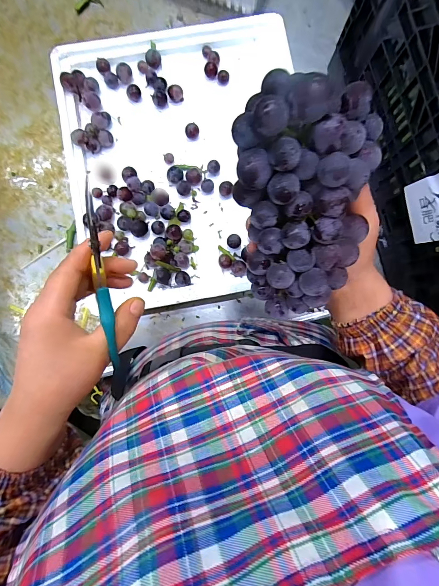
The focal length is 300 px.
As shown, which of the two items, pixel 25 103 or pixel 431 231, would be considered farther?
pixel 25 103

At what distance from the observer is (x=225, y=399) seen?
0.222 m

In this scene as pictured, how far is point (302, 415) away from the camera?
19.6 centimetres

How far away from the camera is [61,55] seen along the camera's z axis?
0.475 meters

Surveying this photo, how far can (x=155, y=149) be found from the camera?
19.55 inches

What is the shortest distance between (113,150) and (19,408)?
0.426 metres

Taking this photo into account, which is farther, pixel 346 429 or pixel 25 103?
pixel 25 103

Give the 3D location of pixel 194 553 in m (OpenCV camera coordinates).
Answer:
(-0.013, 0.131, 0.149)

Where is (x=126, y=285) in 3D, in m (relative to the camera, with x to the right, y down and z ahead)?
(-0.088, -0.007, 0.281)

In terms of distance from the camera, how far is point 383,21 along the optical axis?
0.378 m

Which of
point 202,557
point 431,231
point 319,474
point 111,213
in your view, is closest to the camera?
point 202,557

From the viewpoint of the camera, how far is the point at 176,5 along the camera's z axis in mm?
520

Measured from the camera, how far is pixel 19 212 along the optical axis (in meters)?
0.498

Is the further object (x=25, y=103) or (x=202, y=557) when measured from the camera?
(x=25, y=103)

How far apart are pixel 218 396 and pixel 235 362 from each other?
0.096ft

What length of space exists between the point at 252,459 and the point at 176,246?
0.337 meters

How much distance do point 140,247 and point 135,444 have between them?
332mm

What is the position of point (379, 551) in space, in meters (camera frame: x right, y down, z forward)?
(0.073, 0.118, 0.135)

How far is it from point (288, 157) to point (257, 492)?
0.680ft

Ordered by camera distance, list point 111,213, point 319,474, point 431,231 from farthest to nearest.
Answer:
1. point 111,213
2. point 431,231
3. point 319,474

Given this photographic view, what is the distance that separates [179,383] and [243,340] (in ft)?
0.477

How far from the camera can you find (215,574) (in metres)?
0.143

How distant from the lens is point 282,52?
19.18 inches
